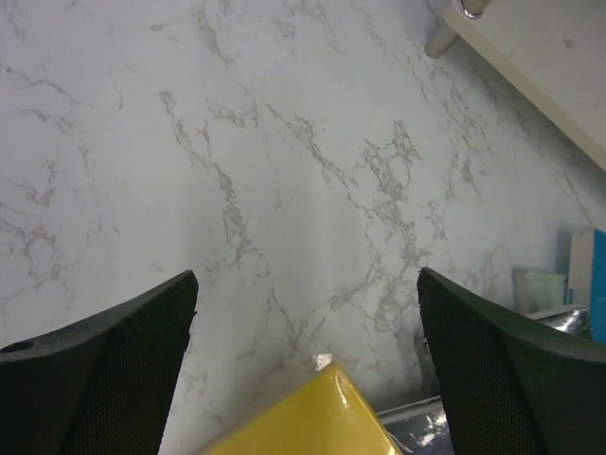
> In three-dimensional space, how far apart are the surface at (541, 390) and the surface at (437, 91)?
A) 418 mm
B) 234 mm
A
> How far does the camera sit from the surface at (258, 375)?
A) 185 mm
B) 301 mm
B
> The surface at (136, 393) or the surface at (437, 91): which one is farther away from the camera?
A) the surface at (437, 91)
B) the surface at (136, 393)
A
